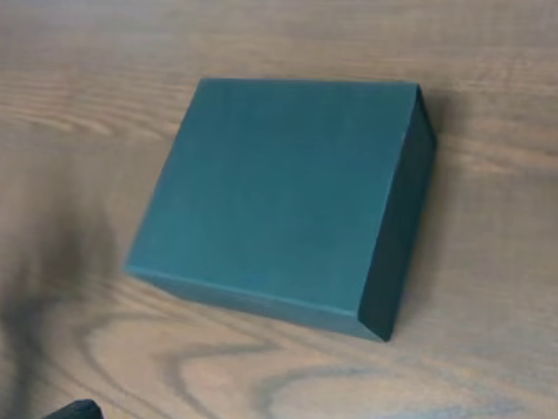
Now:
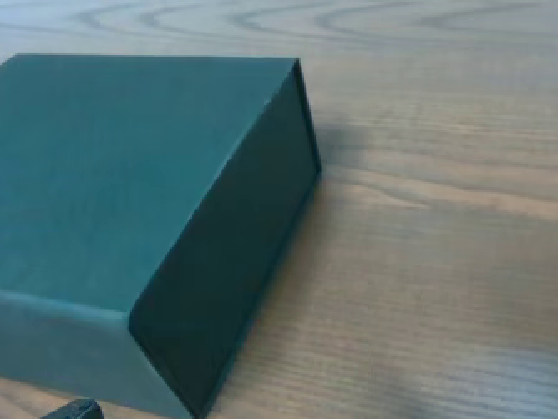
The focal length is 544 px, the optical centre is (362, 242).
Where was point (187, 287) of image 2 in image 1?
[378, 280]
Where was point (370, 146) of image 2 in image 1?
[472, 113]
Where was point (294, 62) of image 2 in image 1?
[416, 88]
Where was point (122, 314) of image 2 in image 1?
[354, 312]
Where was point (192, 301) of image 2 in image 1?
[380, 284]
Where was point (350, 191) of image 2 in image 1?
[461, 160]
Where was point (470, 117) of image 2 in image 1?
[555, 76]
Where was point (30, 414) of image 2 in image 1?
[286, 338]
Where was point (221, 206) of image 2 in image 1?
[387, 222]
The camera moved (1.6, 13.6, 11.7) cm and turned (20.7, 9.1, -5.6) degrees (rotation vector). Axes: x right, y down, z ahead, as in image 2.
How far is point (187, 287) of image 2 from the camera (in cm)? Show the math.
Same point in image 1: (378, 280)
Lens distortion: small
Without the rotation = (378, 280) rotated by (-20.7, -9.1, 5.6) degrees = (273, 491)
Shift in y = 491 - 287 = 204 px
Pixels from centre = 491 - 242 = 249 px
Depth = (focal length * move down - pixels from centre * move ahead) / shift = (544 * 13.6 - 249 * 11.7) / 204 = (7398.4 - 2913.3) / 204 = 4485.1 / 204 = 22.0 cm
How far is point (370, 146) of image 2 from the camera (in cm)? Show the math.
Same point in image 1: (472, 113)
Lens distortion: small
Without the rotation = (472, 113) rotated by (-20.7, -9.1, 5.6) degrees = (384, 320)
Shift in y = 320 - 146 = 174 px
Pixels from centre = 320 - 242 = 78 px
Depth = (focal length * move down - pixels from centre * move ahead) / shift = (544 * 13.6 - 78 * 11.7) / 174 = (7398.4 - 912.6) / 174 = 6485.8 / 174 = 37.3 cm
